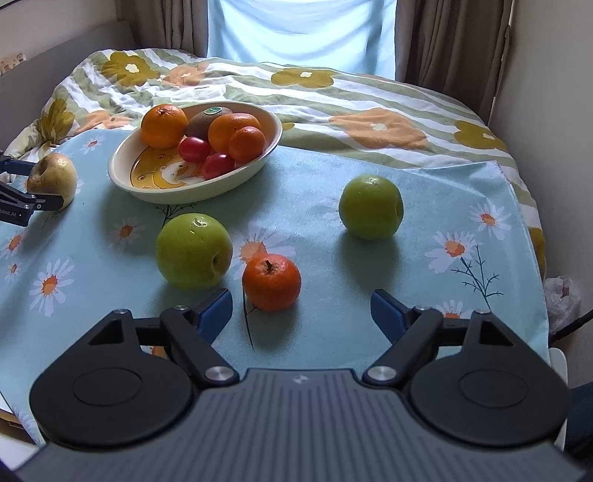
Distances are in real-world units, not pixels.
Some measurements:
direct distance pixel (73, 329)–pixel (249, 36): 66.4 inches
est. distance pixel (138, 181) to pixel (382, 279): 10.5 inches
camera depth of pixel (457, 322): 3.2 inches
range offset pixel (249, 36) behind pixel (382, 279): 44.1 inches
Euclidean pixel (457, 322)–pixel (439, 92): 52.5 inches
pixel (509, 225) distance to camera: 9.0 inches
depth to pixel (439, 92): 42.0 inches
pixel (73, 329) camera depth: 6.1 inches
